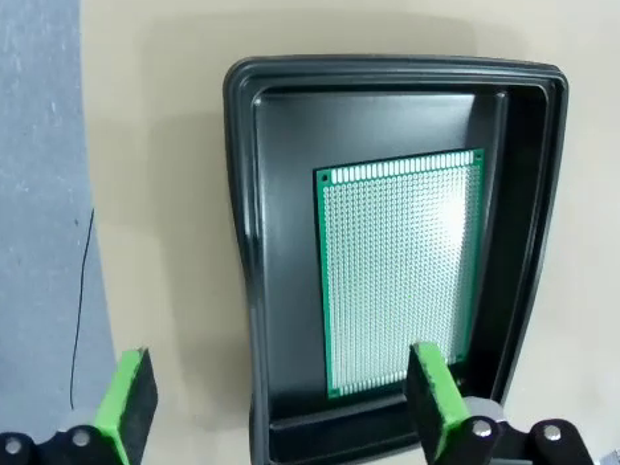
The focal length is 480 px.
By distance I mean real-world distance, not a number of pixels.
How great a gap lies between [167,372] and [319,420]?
83 mm

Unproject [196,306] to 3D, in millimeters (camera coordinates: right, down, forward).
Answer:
(-48, 32, 198)

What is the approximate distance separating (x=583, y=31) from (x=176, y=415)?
286 millimetres

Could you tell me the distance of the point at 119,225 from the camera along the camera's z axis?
0.575 feet

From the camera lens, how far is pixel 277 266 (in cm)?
19.8

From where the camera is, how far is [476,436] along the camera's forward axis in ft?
0.309

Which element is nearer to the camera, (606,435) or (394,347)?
(394,347)

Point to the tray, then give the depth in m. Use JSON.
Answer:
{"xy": [241, 216], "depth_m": 0.154}

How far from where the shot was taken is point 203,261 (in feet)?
0.627

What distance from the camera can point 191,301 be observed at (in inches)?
7.73

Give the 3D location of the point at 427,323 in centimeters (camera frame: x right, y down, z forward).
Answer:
(6.0, 4.7, 23.5)

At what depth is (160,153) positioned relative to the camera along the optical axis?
16.9 cm

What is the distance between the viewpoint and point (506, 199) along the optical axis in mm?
208

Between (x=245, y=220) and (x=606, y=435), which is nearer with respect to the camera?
(x=245, y=220)

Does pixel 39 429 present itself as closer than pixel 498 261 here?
No

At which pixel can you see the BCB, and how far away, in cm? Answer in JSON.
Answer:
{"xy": [400, 269], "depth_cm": 21.8}

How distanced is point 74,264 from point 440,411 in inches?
43.32

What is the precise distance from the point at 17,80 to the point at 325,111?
95.3 centimetres

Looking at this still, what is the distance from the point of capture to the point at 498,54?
0.641ft
